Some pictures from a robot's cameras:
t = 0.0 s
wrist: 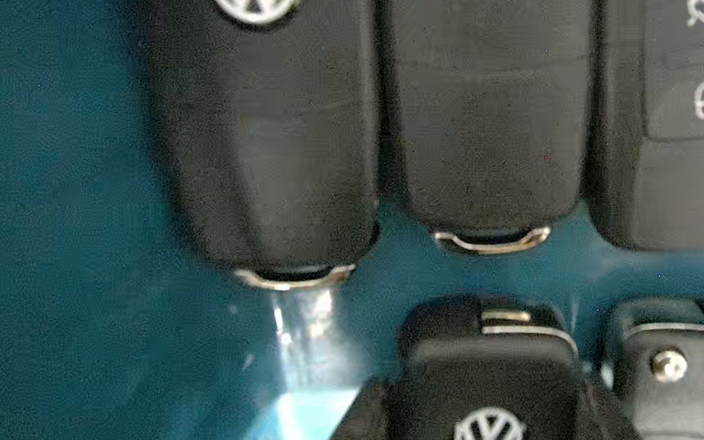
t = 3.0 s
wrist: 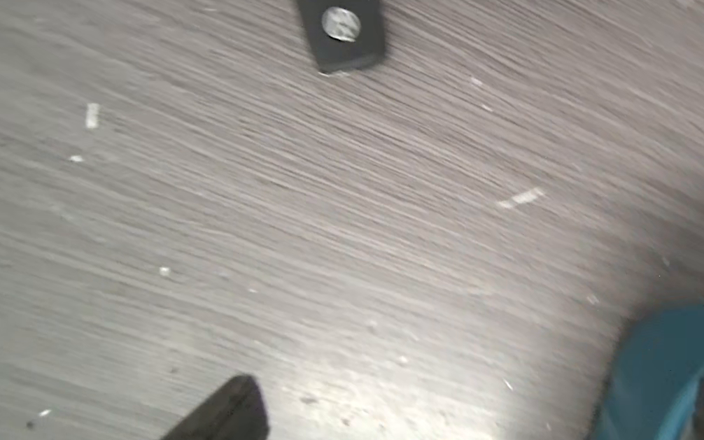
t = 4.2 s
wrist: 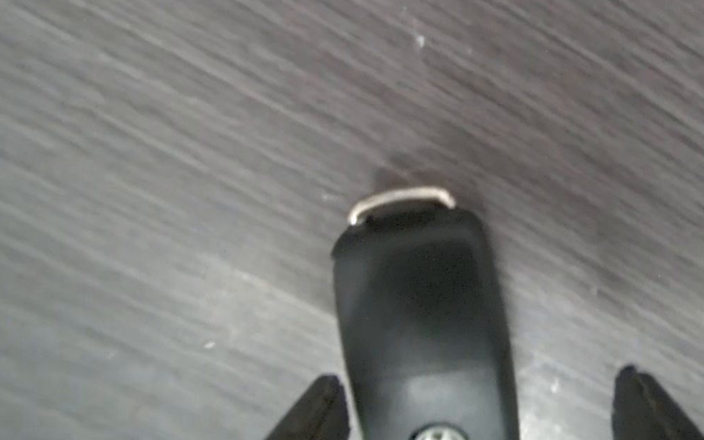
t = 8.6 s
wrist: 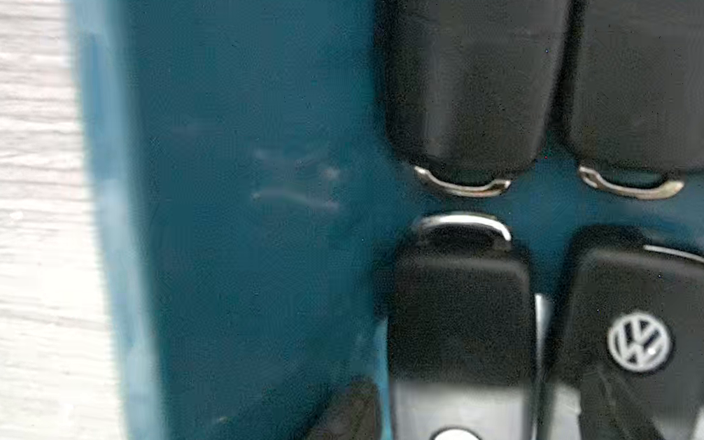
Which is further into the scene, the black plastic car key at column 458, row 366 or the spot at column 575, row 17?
The black plastic car key at column 458, row 366.
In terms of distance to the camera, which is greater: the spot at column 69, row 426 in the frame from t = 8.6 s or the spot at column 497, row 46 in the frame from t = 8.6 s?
The spot at column 69, row 426 in the frame from t = 8.6 s.
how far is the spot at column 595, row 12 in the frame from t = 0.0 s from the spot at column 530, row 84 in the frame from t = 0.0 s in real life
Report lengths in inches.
Approx. 0.6in.
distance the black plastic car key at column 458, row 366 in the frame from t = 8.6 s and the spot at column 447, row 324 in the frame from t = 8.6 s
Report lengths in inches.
Approx. 0.4in.
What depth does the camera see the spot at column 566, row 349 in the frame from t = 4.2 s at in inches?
Approx. 4.3in.
